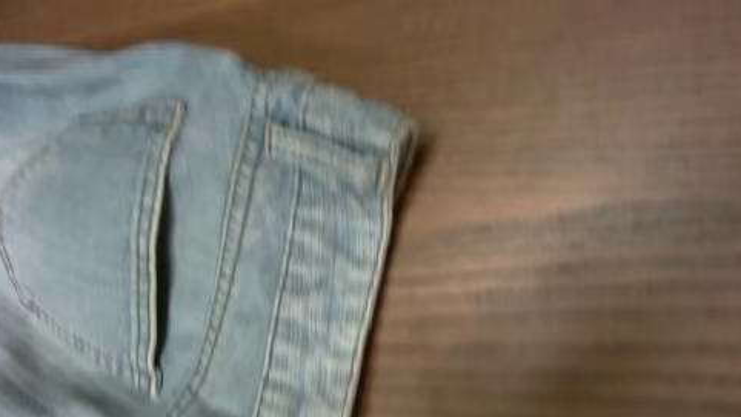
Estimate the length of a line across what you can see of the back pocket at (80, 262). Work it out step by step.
True span ≈ 12.9 cm
Edge pixels: (73, 349), (93, 114)
Span in pixels = √((93 − 73)² + (349 − 114)²) = 236 px
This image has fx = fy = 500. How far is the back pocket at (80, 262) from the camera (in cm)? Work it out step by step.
Distance from the camera = focal length × true span / span in pixels = 500 × 12.9 / 236 = 27.3 cm
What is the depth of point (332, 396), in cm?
20.9
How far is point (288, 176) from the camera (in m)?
0.22
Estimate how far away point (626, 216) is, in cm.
16.9
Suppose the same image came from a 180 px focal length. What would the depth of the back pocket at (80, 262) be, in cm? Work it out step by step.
Distance from the camera = focal length × true span / span in pixels = 180 × 12.9 / 236 = 9.8 cm
